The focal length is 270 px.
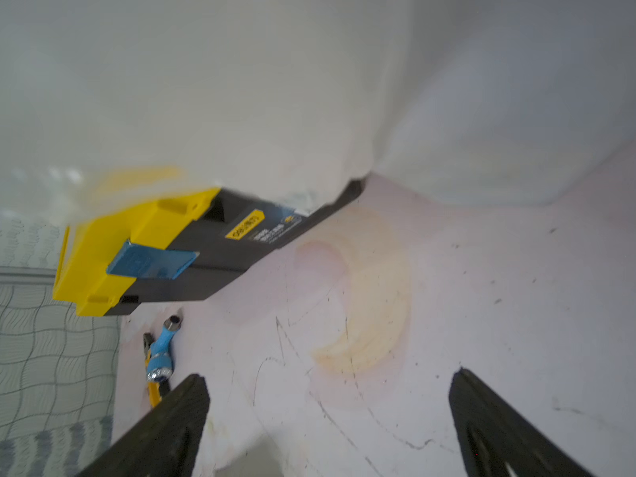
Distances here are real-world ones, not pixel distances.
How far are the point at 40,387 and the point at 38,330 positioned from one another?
0.413 ft

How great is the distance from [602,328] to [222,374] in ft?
1.299

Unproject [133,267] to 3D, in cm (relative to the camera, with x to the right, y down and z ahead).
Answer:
(-16.9, 2.5, 25.0)

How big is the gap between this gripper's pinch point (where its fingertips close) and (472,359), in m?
0.130

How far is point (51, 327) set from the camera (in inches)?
27.71

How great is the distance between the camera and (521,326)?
6.33 inches

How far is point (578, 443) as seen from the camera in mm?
137

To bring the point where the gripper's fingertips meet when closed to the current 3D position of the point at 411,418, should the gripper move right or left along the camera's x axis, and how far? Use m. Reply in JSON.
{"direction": "right", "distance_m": 0.066}

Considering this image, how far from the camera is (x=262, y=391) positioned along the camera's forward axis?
1.036 feet

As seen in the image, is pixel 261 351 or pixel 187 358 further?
pixel 187 358

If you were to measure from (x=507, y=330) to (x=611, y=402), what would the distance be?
0.050m

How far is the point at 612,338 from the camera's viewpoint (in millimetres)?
134

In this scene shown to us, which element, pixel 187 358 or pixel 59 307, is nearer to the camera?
pixel 187 358

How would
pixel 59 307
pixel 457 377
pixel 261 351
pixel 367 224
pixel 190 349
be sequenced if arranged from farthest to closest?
pixel 59 307 > pixel 190 349 > pixel 261 351 > pixel 367 224 > pixel 457 377

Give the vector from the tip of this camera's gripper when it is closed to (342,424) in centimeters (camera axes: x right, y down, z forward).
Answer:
(1.9, 10.3, 14.0)

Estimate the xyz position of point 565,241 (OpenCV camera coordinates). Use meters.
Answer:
(0.145, 0.001, 0.152)

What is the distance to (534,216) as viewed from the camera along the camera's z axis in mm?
164

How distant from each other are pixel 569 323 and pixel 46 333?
1006 mm

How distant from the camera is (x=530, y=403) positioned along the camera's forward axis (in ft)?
0.501

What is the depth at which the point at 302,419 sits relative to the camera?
0.878ft

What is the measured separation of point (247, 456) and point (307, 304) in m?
0.186

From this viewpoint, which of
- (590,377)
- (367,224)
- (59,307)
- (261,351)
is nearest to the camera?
(590,377)

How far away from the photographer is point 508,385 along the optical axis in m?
0.161

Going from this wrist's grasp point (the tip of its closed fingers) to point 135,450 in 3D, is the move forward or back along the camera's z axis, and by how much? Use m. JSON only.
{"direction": "back", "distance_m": 0.031}

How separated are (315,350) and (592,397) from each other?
200 mm

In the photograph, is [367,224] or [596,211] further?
[367,224]

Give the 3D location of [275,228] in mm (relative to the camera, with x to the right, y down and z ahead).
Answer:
(-43, -10, 271)
